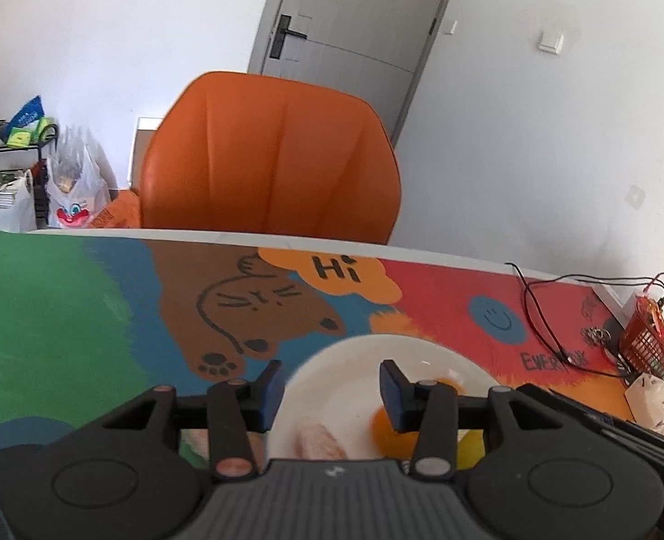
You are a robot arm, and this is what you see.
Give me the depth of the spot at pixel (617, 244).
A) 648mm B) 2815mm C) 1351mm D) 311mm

A

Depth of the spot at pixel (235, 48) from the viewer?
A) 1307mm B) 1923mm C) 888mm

A

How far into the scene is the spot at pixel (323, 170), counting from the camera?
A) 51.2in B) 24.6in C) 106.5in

B

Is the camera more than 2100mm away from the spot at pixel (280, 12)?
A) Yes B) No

B

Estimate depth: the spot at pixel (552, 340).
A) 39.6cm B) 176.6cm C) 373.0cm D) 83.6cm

A

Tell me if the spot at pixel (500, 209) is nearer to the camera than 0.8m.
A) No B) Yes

A

